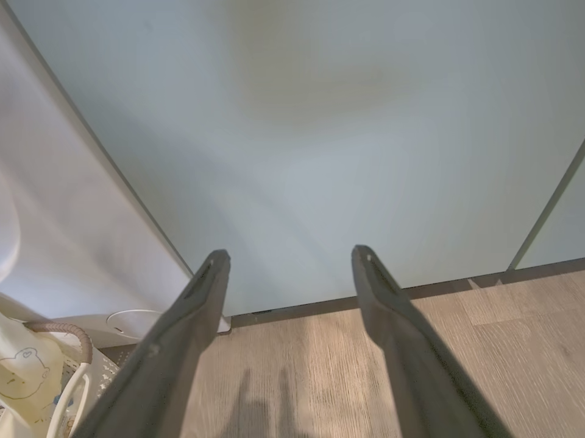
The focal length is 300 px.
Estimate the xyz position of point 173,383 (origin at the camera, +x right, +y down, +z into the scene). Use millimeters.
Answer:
(-26, 37, 65)

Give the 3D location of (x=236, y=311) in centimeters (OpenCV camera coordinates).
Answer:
(-8.3, 13.8, 43.9)

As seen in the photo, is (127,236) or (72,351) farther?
(72,351)

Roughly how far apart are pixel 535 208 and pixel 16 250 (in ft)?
1.879

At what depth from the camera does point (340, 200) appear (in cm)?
29.3

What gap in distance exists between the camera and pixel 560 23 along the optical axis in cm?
19.2

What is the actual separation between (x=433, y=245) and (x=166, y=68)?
13.21 inches

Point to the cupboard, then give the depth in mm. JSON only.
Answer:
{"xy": [328, 121], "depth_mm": 230}

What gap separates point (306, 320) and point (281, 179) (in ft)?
1.067

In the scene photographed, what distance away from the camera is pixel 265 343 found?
1.624 feet

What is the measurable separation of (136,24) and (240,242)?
0.698ft

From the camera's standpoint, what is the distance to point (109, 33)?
174 millimetres

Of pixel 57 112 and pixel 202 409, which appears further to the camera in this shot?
pixel 202 409

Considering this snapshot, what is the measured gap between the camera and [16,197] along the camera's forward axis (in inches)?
10.02

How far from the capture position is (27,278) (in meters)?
0.341

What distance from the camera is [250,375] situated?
46.5 cm

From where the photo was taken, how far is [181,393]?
0.229 feet
